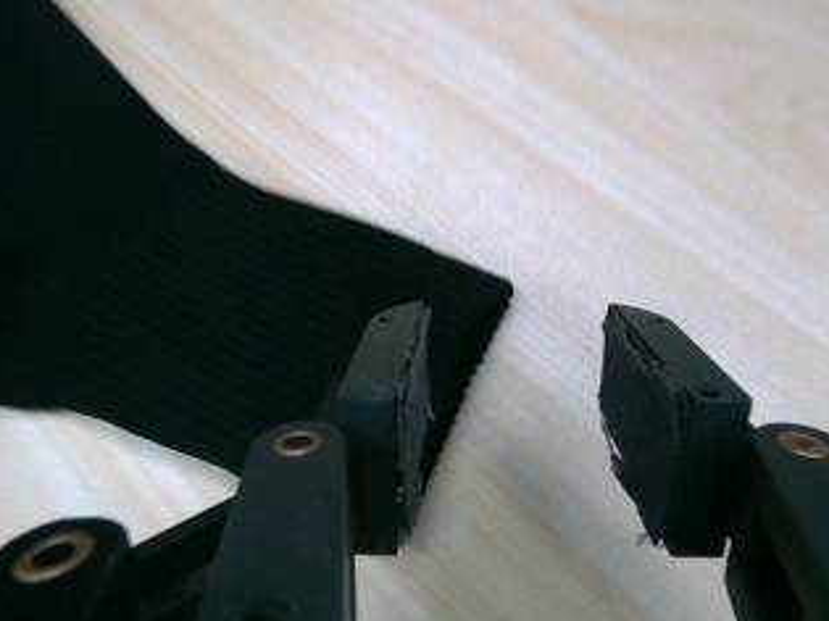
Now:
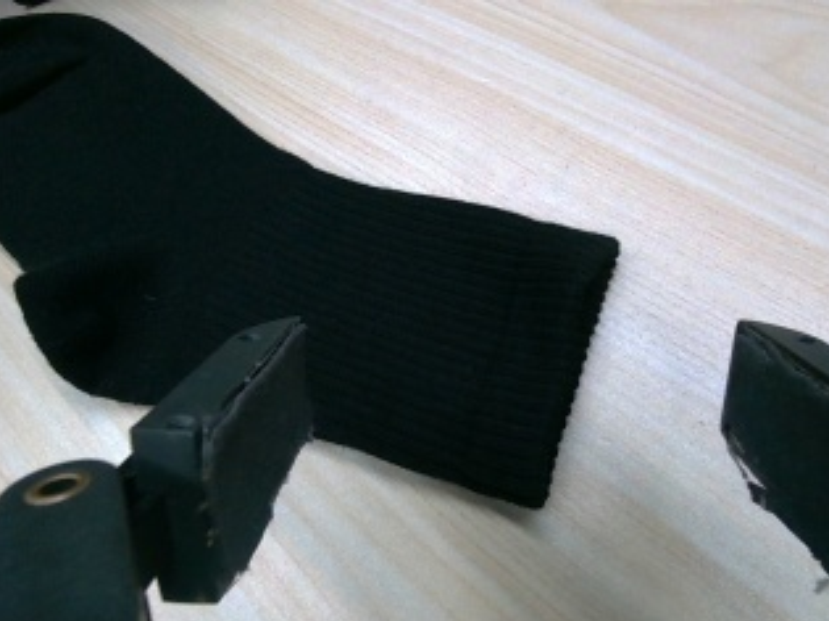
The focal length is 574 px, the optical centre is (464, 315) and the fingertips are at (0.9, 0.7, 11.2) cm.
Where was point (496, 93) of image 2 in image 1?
[455, 97]
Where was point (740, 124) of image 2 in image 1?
[692, 159]
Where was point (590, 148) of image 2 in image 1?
[545, 169]
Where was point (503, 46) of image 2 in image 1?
[469, 43]
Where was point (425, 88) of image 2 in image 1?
[382, 81]
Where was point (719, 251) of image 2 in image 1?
[654, 288]
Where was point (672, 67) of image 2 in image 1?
[632, 88]
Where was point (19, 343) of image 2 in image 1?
out of view
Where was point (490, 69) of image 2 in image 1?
[452, 69]
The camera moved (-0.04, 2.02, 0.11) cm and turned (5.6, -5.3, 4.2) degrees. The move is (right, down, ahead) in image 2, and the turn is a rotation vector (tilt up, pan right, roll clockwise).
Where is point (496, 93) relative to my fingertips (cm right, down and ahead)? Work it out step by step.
Same point in image 1: (455, 97)
Lens distortion: small
Without the rotation = (455, 97) rotated by (-5.6, 5.3, -4.2) degrees = (494, 158)
Shift in y = 158 − 93 = 65 px
Pixels from centre = 158 − 315 = -157 px
Depth = (focal length × move down − pixels from centre × move ahead) ÷ shift = (574 × 2.02 − (-157) × 0.11) ÷ 65 = (1159.48 − (-17.27)) ÷ 65 = 1176.75 ÷ 65 = 18.1 cm
Right of the camera = (x − centre x) × depth ÷ focal length = (496 − 464) × 18.1 ÷ 574 = 1.0 cm
Down from the camera = (y − centre y) × depth ÷ focal length = (93 − 315) × 18.1 ÷ 574 = -7.0 cm
From the fingertips = (right, down, depth) − fingertips = (1.0, -7.0, 18.1) − (0.9, 0.7, 11.2) = (0.1, -7.7, 6.9) cm
Between the fingers? no
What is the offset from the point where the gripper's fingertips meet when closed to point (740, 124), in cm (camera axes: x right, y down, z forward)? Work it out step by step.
Same point in image 1: (692, 159)
Lens distortion: small
Without the rotation = (692, 159) rotated by (-5.6, 5.3, -4.2) degrees = (739, 194)
Shift in y = 194 − 124 = 70 px
Pixels from centre = 194 − 315 = -121 px
Depth = (focal length × move down − pixels from centre × move ahead) ÷ shift = (574 × 2.02 − (-121) × 0.11) ÷ 70 = (1159.48 − (-13.31)) ÷ 70 = 1172.79 ÷ 70 = 16.8 cm
Right of the camera = (x − centre x) × depth ÷ focal length = (740 − 464) × 16.8 ÷ 574 = 8.1 cm
Down from the camera = (y − centre y) × depth ÷ focal length = (124 − 315) × 16.8 ÷ 574 = -5.6 cm
From the fingertips = (right, down, depth) − fingertips = (8.1, -5.6, 16.8) − (0.9, 0.7, 11.2) = (7.2, -6.3, 5.6) cm
Between the fingers? no
